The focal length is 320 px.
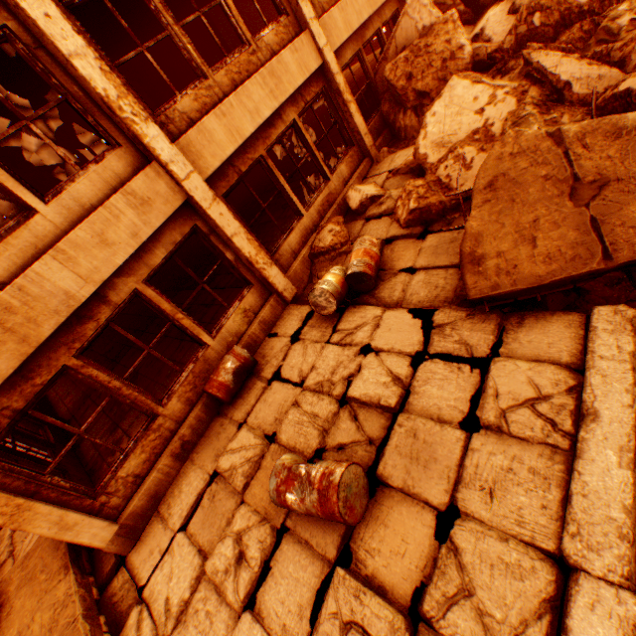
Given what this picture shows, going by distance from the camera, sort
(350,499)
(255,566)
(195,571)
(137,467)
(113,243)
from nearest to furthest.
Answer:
(350,499), (255,566), (195,571), (113,243), (137,467)

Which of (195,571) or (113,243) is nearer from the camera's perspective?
(195,571)

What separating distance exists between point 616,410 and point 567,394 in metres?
0.35

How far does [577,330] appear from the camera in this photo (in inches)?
132

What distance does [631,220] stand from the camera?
10.2 feet

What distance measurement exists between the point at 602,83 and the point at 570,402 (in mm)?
5005

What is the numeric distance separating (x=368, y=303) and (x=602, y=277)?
3.09 m

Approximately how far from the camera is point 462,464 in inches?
123

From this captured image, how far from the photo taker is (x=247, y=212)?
1197 cm

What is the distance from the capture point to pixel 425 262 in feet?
17.8

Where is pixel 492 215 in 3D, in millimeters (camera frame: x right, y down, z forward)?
(2116, -1248, 3857)

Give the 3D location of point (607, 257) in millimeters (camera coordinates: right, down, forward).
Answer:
(2873, -596, 3154)

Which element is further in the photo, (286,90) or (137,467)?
(286,90)

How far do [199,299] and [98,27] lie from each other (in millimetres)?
6615

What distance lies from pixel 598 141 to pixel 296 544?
553 cm

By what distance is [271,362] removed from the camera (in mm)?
5844

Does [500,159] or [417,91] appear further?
[417,91]

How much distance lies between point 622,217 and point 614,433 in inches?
82.8

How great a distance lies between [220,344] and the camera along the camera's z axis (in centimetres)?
594

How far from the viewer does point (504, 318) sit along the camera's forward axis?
12.8 feet

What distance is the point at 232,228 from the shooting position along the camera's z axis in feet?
19.0

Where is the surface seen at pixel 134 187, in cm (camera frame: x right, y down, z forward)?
(-272, -194, 471)

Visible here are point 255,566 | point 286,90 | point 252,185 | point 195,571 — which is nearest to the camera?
point 255,566
